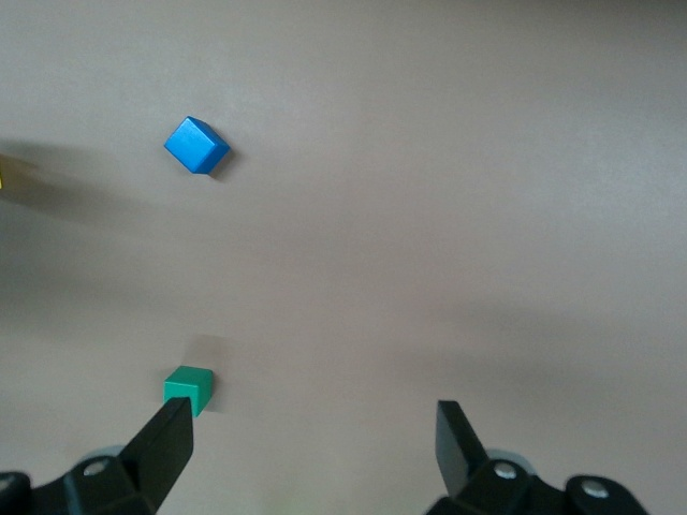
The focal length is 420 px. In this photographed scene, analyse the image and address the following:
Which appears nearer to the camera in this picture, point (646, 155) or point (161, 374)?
point (646, 155)

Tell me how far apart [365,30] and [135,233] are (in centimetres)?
40.9

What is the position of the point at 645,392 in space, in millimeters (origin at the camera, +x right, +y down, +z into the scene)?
(425, 189, 583)

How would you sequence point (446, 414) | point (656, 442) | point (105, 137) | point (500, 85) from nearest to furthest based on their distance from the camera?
point (446, 414) < point (500, 85) < point (105, 137) < point (656, 442)

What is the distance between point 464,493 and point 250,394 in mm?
559

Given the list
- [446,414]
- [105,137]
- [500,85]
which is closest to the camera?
[446,414]

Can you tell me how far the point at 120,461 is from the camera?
11.6cm

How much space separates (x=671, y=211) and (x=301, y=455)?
2.025 feet

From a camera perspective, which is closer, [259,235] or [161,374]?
[259,235]

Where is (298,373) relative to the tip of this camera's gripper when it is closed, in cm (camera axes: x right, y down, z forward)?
(-5.8, 10.7, 43.9)

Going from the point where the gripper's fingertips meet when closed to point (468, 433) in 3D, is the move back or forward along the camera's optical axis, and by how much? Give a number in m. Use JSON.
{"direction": "back", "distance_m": 0.044}

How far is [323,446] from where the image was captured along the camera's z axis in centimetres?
62.3

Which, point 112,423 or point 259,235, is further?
point 112,423

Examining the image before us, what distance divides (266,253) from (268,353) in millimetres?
146

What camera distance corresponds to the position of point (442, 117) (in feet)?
1.739

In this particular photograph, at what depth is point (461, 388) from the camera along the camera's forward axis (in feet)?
1.953

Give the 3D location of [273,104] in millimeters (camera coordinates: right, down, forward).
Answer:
(-95, -201, 537)

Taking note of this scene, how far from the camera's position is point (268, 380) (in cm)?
60.7

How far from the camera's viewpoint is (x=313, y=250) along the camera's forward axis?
1.868 ft

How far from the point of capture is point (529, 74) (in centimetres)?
51.6

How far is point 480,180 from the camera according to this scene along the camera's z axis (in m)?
0.542

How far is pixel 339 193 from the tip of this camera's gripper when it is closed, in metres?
0.417

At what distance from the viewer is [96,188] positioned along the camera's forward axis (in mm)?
567

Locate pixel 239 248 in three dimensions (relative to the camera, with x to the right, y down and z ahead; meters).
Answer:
(-0.147, -0.015, 0.574)

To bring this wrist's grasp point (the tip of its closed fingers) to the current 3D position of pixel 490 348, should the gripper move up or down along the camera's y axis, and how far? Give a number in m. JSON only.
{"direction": "down", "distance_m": 0.065}

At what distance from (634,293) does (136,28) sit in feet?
2.444

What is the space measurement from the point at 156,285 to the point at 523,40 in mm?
585
